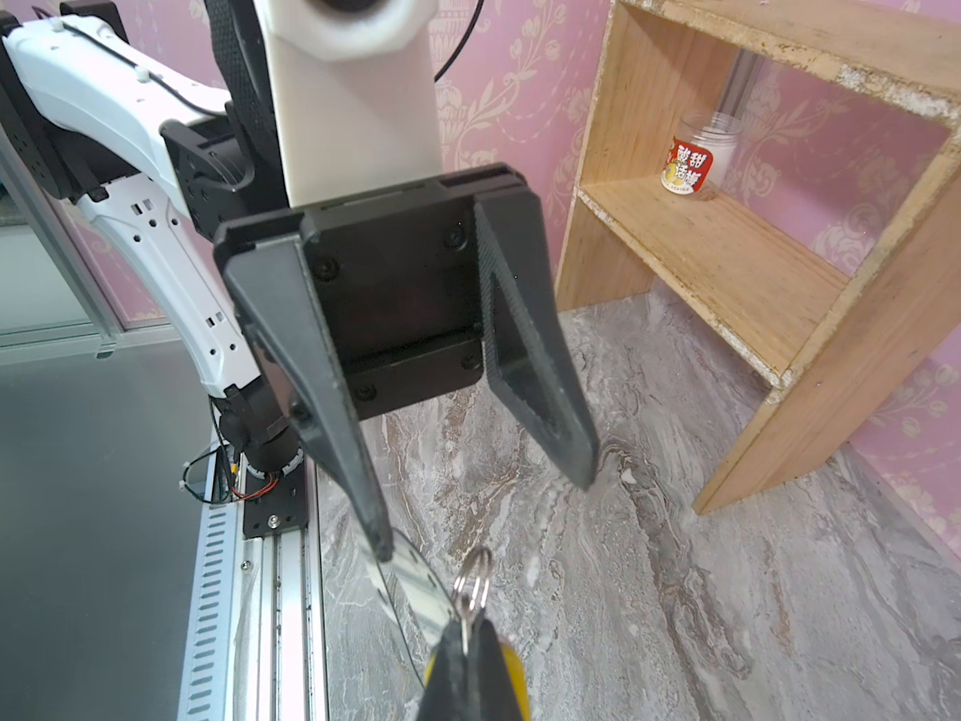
Q: The jar: how wide? In cm, please.
A: 7.8 cm
Q: Can you tell how far the jar is from the camera? In cm, please.
A: 59.7 cm
